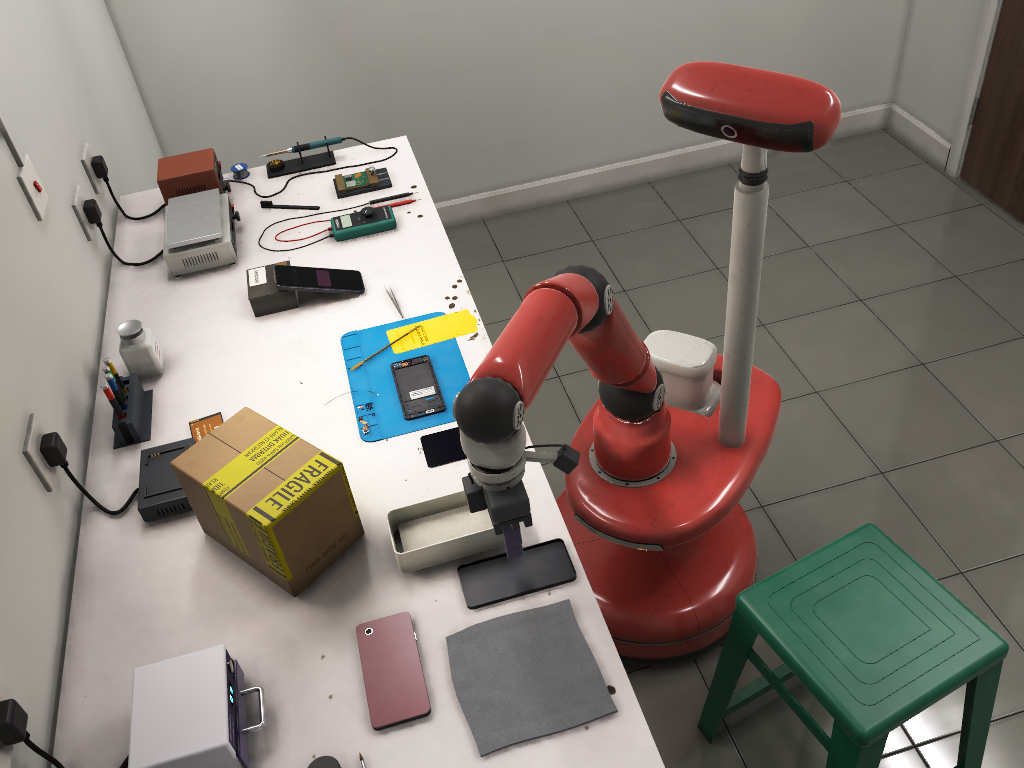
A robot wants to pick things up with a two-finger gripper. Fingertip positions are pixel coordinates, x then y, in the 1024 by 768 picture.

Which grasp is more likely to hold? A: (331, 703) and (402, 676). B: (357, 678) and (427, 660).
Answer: B

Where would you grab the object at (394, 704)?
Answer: [[356, 678], [427, 658]]

